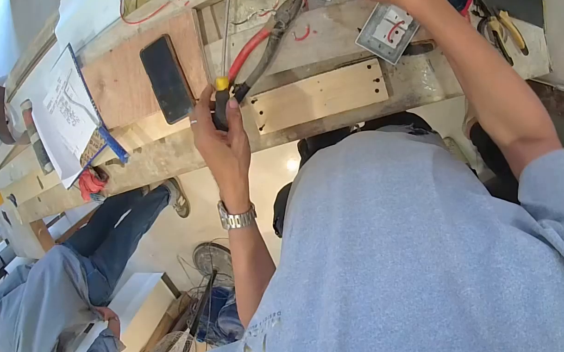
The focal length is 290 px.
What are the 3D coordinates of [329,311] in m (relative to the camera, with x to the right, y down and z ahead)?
(0.035, 0.113, 0.214)

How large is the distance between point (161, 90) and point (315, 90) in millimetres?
303

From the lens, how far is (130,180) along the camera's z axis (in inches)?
28.94

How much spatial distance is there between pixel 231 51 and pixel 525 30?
1.956 feet

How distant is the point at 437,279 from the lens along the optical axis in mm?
193

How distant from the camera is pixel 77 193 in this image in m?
0.880

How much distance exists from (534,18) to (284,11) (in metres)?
0.485

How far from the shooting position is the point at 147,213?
1.596 meters

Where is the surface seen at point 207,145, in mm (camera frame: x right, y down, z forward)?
(-113, -43, 418)

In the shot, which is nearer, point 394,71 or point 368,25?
point 368,25

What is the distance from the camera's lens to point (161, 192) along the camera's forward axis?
1.744 metres

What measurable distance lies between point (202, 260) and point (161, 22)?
1917mm

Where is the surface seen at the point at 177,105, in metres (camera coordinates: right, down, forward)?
(-0.206, -0.129, 0.513)

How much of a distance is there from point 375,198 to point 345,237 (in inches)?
2.26

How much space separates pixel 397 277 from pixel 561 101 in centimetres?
59.3

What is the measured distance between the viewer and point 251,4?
0.483 meters

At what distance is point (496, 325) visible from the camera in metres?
0.133

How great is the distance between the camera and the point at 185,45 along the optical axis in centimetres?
46.7

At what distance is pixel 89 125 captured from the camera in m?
0.598

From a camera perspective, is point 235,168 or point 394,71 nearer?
point 235,168
